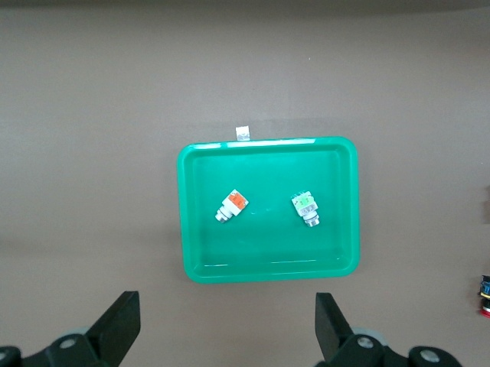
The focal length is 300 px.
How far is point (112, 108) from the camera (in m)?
0.566
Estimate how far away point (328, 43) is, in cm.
56.1
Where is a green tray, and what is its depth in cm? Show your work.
Position in the image: (266, 244)
Edges: (181, 214), (357, 205)
Apparent size = √((357 − 181)² + (214 − 205)²) = 176 px
Real size ≈ 32.9 cm
Distance from the camera = focal length × real size / apparent size = 300 × 32.9 / 176 = 56.1 cm
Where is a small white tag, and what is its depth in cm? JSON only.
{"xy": [242, 130], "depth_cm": 57.1}
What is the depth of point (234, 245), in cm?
58.4
